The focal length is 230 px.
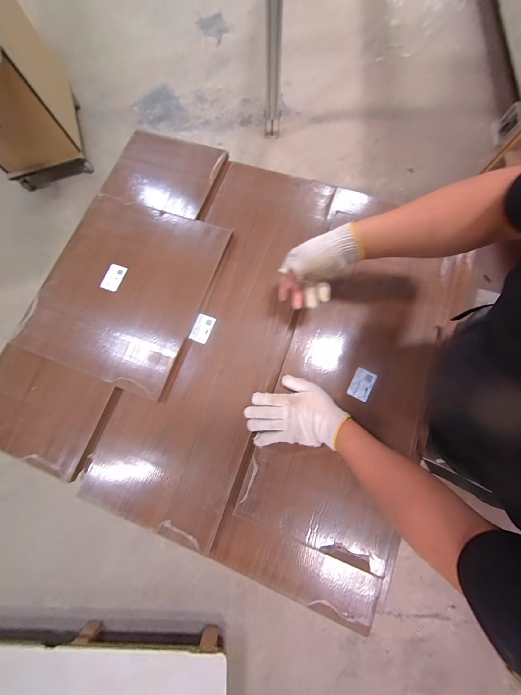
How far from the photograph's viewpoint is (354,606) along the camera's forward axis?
16.11 inches

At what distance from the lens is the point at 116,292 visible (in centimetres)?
51.5

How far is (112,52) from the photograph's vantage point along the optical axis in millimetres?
1323

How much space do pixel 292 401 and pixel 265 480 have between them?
0.159 m

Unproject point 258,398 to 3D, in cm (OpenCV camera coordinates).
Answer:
(-0.5, 10.2, 46.1)

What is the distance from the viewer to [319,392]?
1.432 feet

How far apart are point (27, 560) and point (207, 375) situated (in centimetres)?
140.8

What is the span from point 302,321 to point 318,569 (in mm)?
483

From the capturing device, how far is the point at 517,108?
1.182 metres

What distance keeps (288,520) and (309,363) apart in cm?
30.2

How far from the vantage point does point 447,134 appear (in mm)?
1317

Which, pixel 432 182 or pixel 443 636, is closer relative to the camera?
pixel 443 636

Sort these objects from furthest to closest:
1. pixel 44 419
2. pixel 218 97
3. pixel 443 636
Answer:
1. pixel 218 97
2. pixel 443 636
3. pixel 44 419

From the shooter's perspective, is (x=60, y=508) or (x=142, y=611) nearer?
(x=142, y=611)

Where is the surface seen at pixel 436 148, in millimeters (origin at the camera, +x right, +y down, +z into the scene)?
(998, -1128, 1302)

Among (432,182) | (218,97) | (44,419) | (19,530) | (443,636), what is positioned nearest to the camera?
(44,419)

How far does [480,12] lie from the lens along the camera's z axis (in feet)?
4.430

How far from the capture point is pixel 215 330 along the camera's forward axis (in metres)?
0.508

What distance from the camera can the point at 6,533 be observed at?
3.565 feet

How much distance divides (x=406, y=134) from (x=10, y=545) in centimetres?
297.5

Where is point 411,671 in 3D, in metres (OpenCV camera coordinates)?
(0.590, 1.263, 0.893)

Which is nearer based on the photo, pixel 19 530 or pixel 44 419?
pixel 44 419

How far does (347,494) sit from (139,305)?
0.575 meters
